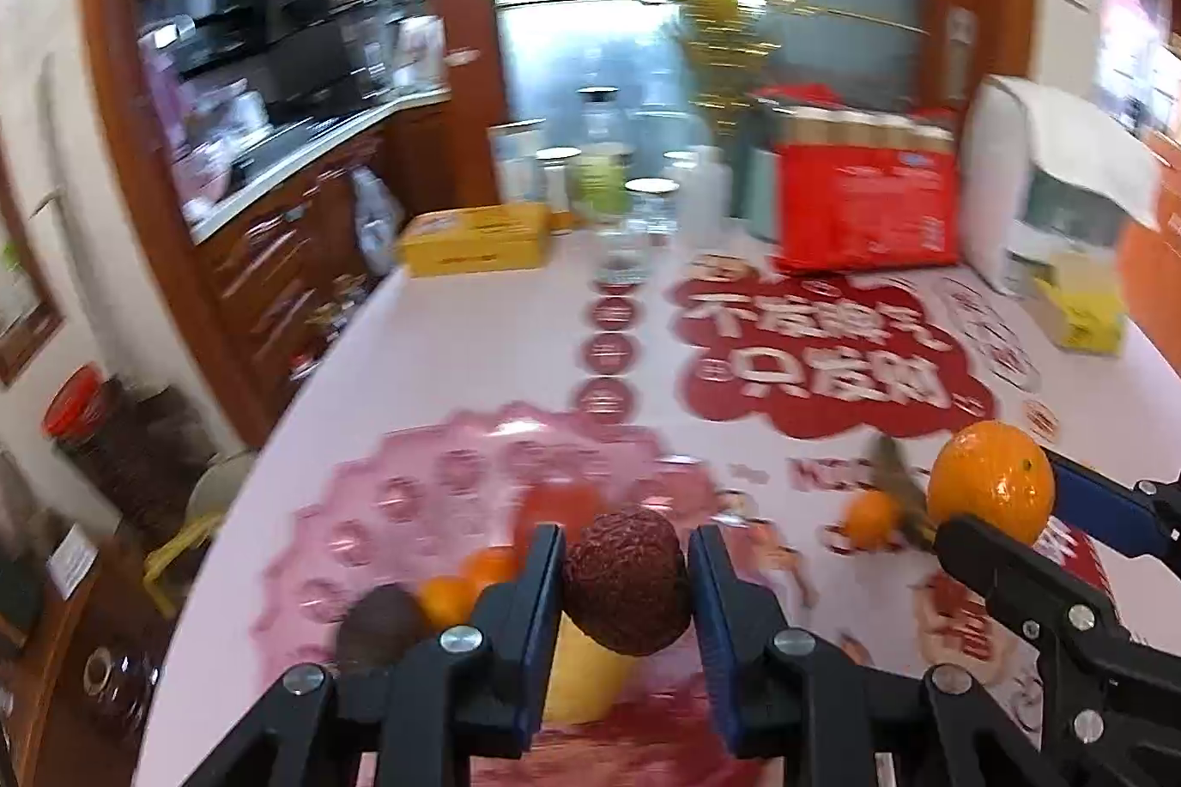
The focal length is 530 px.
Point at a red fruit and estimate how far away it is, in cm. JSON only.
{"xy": [558, 502], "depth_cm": 26.9}
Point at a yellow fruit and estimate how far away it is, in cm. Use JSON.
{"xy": [584, 674], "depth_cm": 22.1}
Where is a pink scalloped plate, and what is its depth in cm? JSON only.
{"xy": [382, 506], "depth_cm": 31.0}
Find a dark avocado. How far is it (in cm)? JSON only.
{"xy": [382, 626], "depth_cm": 23.2}
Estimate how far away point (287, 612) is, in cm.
23.9
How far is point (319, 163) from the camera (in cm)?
138.1
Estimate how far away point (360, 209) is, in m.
1.655
